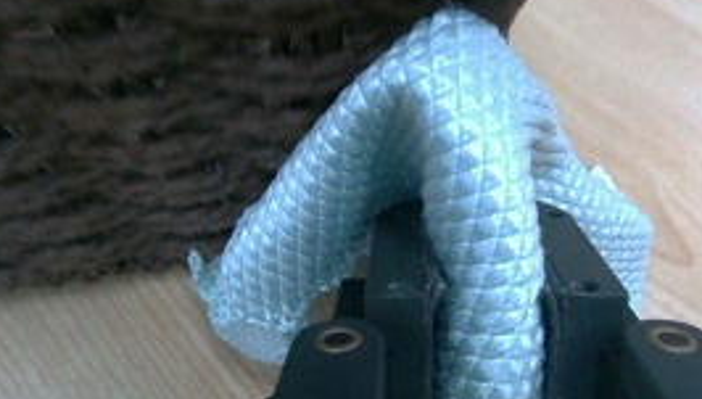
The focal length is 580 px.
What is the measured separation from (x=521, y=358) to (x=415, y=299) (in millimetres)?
16

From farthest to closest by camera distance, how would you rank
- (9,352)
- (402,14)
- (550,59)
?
1. (550,59)
2. (9,352)
3. (402,14)

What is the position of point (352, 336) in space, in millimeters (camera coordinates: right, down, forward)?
(0, 17, 70)

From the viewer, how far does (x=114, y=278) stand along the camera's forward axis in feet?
0.48

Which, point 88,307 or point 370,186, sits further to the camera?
point 88,307

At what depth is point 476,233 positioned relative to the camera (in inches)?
2.91

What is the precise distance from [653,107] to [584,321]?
0.11 meters

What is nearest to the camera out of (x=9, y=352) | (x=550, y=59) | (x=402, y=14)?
(x=402, y=14)

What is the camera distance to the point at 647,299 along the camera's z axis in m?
0.13

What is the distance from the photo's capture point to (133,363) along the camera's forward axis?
5.38 inches

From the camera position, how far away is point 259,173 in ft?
0.32

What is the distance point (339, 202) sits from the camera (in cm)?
9.0

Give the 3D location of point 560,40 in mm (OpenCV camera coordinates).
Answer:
(62, -47, 163)

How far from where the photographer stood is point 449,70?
74 millimetres

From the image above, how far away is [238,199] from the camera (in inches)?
4.00

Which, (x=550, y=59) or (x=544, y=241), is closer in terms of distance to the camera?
(x=544, y=241)

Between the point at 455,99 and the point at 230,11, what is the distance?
0.03 metres

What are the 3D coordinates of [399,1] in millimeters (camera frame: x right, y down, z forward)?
(7, -25, 74)

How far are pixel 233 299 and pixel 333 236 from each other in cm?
2.3

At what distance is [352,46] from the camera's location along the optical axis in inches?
3.02

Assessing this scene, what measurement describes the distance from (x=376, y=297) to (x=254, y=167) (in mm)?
34

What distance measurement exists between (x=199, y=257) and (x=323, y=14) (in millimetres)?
70
